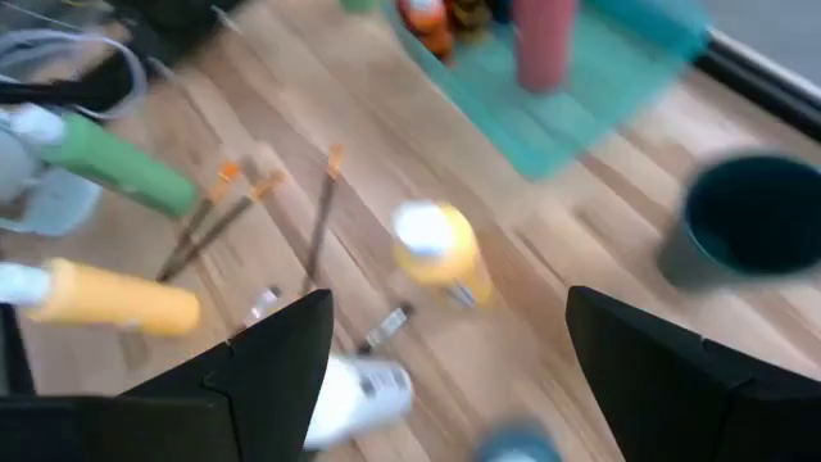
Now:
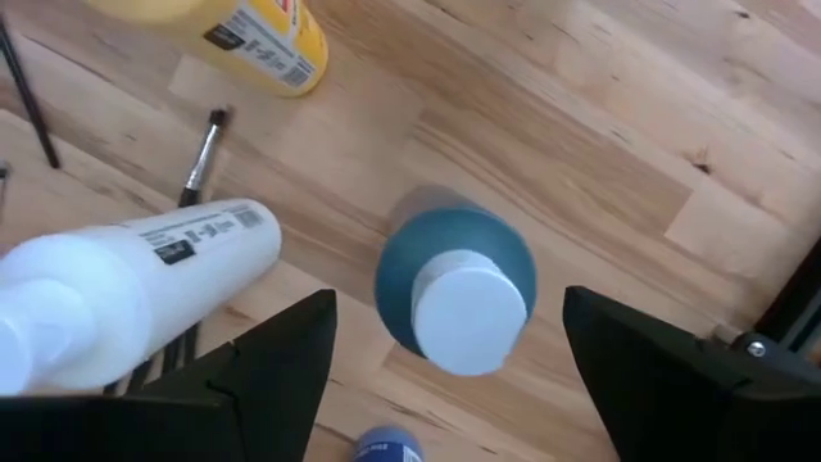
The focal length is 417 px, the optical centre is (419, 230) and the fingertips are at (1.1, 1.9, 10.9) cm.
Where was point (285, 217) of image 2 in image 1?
[420, 392]
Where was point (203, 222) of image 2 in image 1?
[380, 374]
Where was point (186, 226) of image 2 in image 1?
[374, 374]
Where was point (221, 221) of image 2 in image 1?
[387, 377]
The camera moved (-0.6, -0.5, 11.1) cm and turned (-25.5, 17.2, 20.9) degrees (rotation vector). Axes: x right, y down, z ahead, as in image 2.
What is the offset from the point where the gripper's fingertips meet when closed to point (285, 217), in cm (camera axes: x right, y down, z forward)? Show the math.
Match in image 1: (420, 392)
Lens distortion: small
With the camera's turn undone = (420, 392) rotated by (25.5, -17.2, -20.9) degrees = (319, 216)
Disparity in x = 319 - 285 = 34 px
Pixels from centre = 319 - 419 = -100 px
Depth = (focal length × move right - pixels from centre × move ahead) / disparity = (417 × (-0.6) - (-100) × 11.1) / 34 = (-250.2 - (-1110)) / 34 = 859.8 / 34 = 25.3 cm
Right of the camera = (x - centre x) × depth / focal length = (285 - 419) × 25.3 / 417 = -8.1 cm
Down from the camera = (y - centre y) × depth / focal length = (217 - 230) × 25.3 / 417 = -0.8 cm
From the fingertips = (right, down, depth) - fingertips = (-8.1, -0.8, 25.3) - (1.1, 1.9, 10.9) = (-9.2, -2.7, 14.4) cm
Would the fingertips close on that exact spot? no
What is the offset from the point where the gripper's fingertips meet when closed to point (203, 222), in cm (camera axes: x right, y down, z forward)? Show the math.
Match in image 1: (380, 374)
Lens distortion: small
With the camera's turn undone = (380, 374) rotated by (25.5, -17.2, -20.9) degrees = (275, 216)
Disparity in x = 275 - 203 = 72 px
Pixels from centre = 275 - 419 = -144 px
Depth = (focal length × move right - pixels from centre × move ahead) / disparity = (417 × (-0.6) - (-144) × 11.1) / 72 = (-250.2 - (-1598.4)) / 72 = 1348.2 / 72 = 18.7 cm
Right of the camera = (x - centre x) × depth / focal length = (203 - 419) × 18.7 / 417 = -9.7 cm
Down from the camera = (y - centre y) × depth / focal length = (222 - 230) × 18.7 / 417 = -0.4 cm
From the fingertips = (right, down, depth) - fingertips = (-9.7, -0.4, 18.7) - (1.1, 1.9, 10.9) = (-10.8, -2.3, 7.8) cm
Would the fingertips close on that exact spot? no
